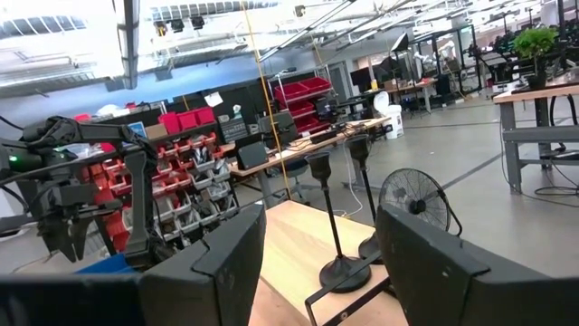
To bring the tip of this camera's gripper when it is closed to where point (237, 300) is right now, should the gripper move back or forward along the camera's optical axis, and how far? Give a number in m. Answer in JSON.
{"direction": "back", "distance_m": 0.037}

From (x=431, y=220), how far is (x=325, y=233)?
172.5 cm

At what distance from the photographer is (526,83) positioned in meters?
2.282

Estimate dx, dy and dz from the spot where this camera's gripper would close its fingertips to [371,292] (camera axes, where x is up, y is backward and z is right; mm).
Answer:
(-133, -242, 86)

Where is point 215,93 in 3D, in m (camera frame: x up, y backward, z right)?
(1.195, -4.845, -1.245)

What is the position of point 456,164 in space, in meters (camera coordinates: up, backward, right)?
(0.019, -3.369, 1.913)

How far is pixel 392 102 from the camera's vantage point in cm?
566.3

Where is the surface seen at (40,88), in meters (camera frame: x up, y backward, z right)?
(1.115, -4.167, -3.601)

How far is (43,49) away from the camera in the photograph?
3.628m

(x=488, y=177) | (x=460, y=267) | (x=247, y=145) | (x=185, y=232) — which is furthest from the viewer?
(x=488, y=177)

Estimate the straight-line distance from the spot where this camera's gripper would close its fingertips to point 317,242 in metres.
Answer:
0.405

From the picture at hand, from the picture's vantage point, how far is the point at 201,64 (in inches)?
194.31

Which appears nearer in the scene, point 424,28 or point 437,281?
point 437,281

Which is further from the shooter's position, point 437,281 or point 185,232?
point 185,232

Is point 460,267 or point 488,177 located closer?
point 460,267

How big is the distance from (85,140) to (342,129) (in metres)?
2.617

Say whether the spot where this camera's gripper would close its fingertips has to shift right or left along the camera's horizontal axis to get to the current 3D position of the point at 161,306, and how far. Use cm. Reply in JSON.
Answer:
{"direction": "left", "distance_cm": 2.8}

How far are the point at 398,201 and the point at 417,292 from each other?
2.059 meters

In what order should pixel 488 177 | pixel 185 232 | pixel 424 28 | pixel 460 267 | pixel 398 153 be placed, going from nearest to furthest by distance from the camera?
pixel 460 267, pixel 185 232, pixel 488 177, pixel 398 153, pixel 424 28

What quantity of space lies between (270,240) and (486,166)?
3310mm

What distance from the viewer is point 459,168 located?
3230mm

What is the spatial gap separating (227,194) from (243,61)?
3.399 metres

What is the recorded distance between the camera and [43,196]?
0.508m

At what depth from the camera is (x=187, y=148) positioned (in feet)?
7.545

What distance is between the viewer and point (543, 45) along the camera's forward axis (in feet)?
6.378

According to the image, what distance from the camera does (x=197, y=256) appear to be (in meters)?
0.065

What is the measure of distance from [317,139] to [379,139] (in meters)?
2.790
